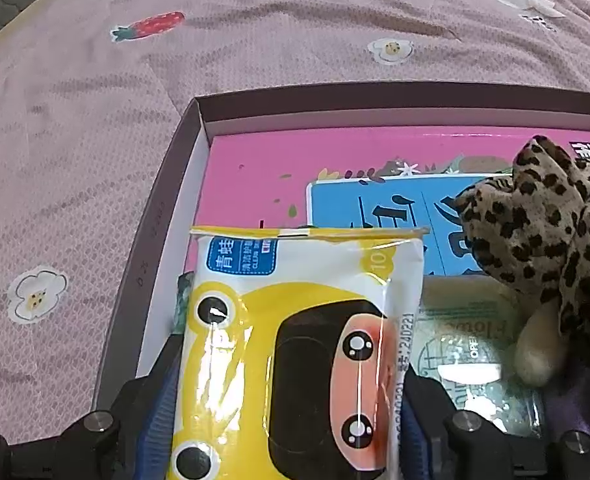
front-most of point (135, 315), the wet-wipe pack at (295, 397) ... the wet-wipe pack at (295, 397)
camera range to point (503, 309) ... 121 millimetres
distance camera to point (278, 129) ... 239 millimetres
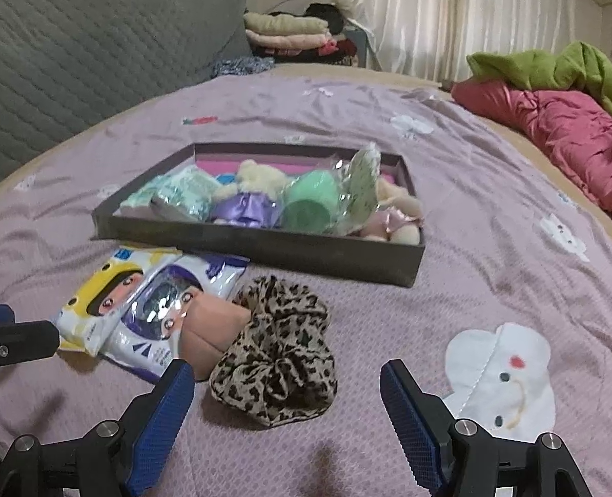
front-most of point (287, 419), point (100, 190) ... point (287, 419)
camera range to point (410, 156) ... 451 millimetres
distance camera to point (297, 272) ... 240 millimetres
